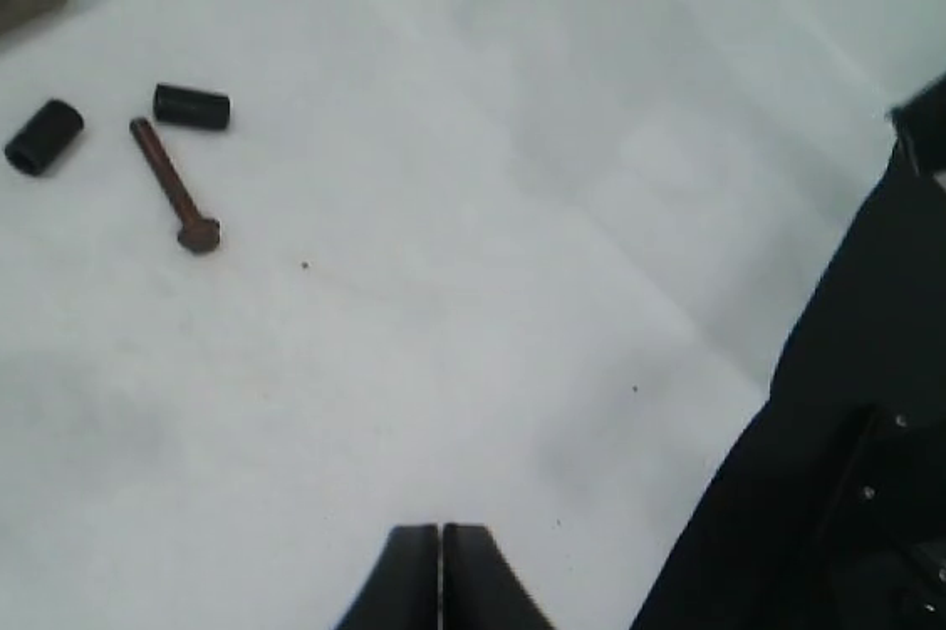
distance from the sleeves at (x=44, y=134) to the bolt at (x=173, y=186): 5.6 centimeters.
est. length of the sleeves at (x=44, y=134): 3.6 centimeters.
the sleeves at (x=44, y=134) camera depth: 36.2 centimeters.
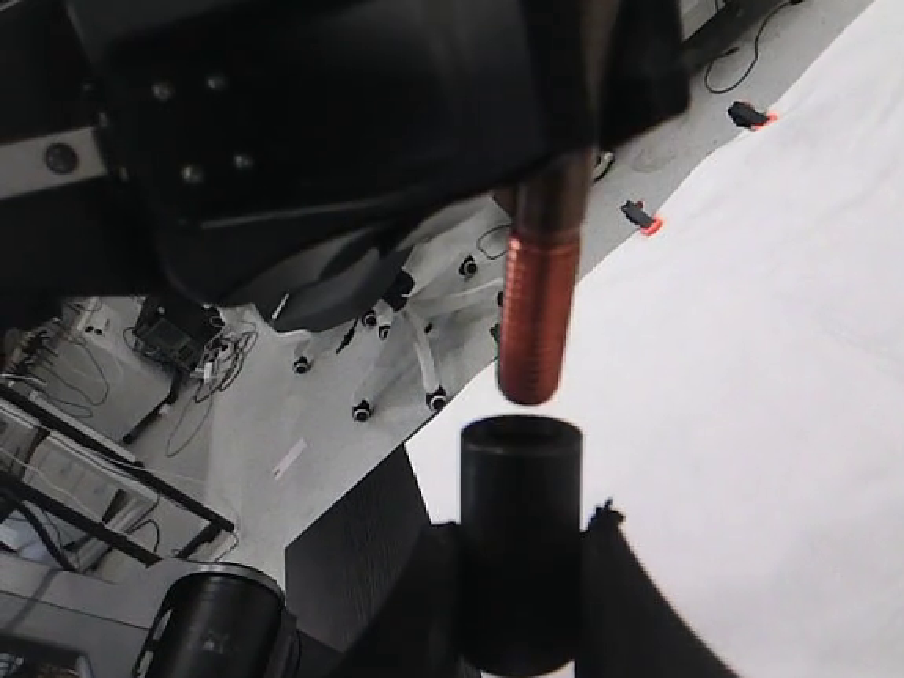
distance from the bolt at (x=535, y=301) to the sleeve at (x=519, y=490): 2.8 centimeters.
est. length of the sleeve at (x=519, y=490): 3.6 centimeters.
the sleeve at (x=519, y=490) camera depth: 10.5 centimeters.
